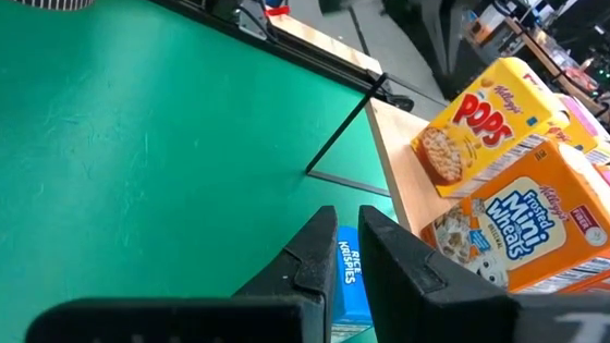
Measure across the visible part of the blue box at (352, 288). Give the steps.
True size: about 8.4 cm
Opposite edges: (351, 336), (355, 228)
Size in the image = sqrt((355 - 351)^2 + (336 - 228)^2) = 108 px
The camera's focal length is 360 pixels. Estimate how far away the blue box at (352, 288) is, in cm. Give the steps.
Depth = focal length * true size / size in the image = 360 * 8.4 / 108 = 28.0 cm
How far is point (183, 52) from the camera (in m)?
0.512
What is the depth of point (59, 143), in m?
0.334
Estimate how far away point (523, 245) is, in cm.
21.9
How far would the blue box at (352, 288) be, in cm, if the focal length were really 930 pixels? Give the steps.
Depth = focal length * true size / size in the image = 930 * 8.4 / 108 = 72.3 cm
